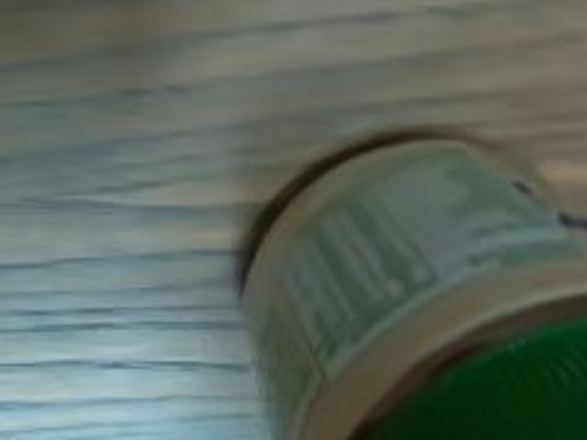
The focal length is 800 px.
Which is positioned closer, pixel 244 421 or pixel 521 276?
pixel 521 276

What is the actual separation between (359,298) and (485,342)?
0.022m

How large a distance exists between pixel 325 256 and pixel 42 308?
0.056 meters

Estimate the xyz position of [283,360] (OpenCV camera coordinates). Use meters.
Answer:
(-0.002, 0.023, 0.131)

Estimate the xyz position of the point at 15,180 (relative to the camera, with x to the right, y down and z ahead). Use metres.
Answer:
(-0.049, -0.007, 0.137)

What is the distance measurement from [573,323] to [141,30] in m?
0.079

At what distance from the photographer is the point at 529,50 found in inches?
5.88

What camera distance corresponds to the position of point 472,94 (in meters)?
0.151

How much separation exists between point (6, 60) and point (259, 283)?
59 millimetres

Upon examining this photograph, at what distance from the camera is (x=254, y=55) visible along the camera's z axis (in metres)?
0.138

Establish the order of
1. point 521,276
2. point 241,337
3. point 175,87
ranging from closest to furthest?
point 521,276 → point 175,87 → point 241,337

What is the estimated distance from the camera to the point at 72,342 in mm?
153

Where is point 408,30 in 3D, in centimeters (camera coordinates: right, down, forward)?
(2.0, -3.3, 14.2)

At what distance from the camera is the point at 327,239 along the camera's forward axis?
136 mm

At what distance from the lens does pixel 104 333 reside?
0.154 m

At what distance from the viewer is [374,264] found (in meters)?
0.125

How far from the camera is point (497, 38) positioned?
147mm

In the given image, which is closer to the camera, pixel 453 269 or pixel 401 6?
pixel 453 269

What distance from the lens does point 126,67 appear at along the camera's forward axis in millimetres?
133

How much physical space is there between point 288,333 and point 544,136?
0.211 feet

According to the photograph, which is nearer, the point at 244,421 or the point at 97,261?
the point at 97,261

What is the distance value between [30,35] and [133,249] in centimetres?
4.4

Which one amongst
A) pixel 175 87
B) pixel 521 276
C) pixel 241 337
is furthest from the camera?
pixel 241 337
